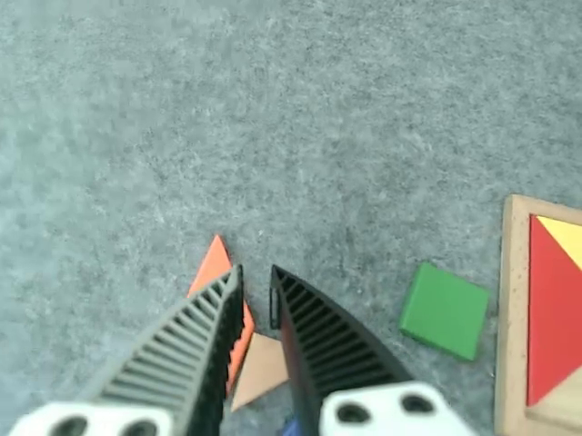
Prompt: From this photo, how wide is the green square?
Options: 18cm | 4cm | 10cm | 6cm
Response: 4cm

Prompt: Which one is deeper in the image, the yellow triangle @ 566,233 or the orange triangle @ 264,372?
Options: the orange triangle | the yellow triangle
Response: the yellow triangle

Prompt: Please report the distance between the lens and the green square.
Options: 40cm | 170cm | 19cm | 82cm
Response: 19cm

